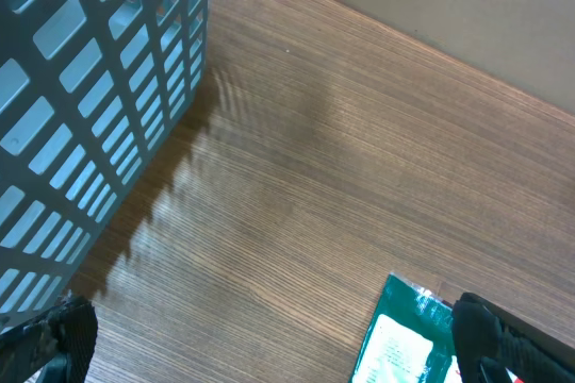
1. The crinkled pale green packet seen at (407, 352): how do the jaws need to move on all three axes to get there, in cm?
11.5 centimeters to the right, then 18.7 centimeters down, then 13.9 centimeters forward
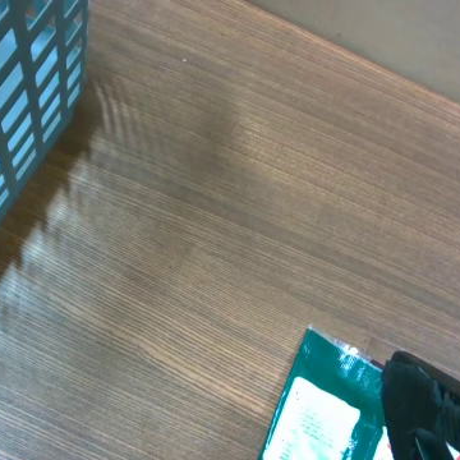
2. The green packet seen at (327, 421): how do the jaws need to move on all three axes to get there, in cm?
11.5 centimeters to the right, then 18.5 centimeters down, then 13.9 centimeters forward
